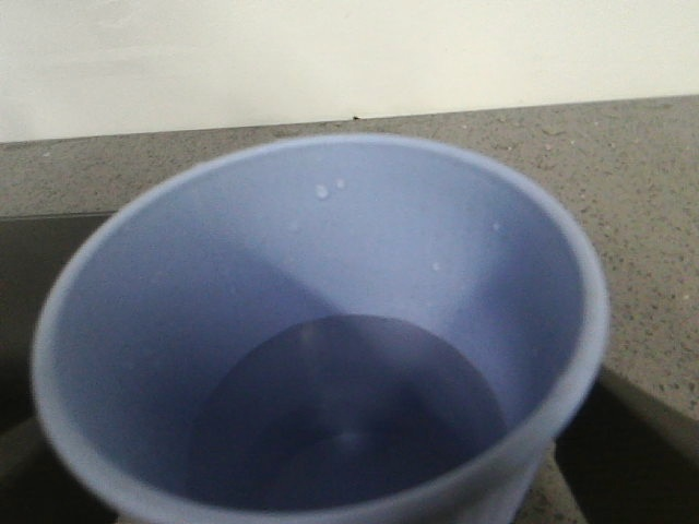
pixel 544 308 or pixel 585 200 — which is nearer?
pixel 544 308

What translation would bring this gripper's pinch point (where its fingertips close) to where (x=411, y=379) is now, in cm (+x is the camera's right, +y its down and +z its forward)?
(1.4, 0.2, 2.4)

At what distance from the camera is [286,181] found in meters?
0.118

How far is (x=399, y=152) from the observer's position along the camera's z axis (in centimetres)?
11.2

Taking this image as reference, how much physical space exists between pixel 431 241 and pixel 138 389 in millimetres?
68

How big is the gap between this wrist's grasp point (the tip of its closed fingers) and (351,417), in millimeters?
32

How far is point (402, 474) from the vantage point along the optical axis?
13.7 cm

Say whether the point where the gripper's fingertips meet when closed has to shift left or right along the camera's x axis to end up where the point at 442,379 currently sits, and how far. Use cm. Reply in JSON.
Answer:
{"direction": "right", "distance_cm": 2.2}

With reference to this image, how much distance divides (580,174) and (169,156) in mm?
247

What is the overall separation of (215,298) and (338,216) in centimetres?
3.3

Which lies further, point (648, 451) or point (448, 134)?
point (448, 134)

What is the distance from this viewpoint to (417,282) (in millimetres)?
129

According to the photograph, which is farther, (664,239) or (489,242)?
(664,239)

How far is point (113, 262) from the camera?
3.92 inches

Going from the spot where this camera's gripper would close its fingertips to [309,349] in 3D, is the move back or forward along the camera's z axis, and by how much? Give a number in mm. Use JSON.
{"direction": "forward", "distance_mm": 24}

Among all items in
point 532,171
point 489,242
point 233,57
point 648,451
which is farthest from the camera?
point 233,57

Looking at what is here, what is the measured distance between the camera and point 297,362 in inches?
5.55

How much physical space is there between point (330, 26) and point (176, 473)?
0.978 feet

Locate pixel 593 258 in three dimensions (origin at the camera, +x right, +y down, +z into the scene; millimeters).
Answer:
(48, 1, 109)

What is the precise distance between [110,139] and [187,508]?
13.85 inches

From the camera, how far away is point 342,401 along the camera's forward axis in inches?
5.72

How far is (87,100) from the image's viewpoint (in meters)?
0.368

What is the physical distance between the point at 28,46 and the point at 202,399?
325 mm

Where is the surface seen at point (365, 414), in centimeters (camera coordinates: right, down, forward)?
(0.3, 4.4, 14.6)

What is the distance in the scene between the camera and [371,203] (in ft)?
0.396

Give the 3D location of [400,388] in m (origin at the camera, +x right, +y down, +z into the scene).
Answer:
(0.012, 0.037, 0.143)

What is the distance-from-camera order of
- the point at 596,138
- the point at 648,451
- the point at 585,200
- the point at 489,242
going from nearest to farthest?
the point at 648,451 < the point at 489,242 < the point at 585,200 < the point at 596,138
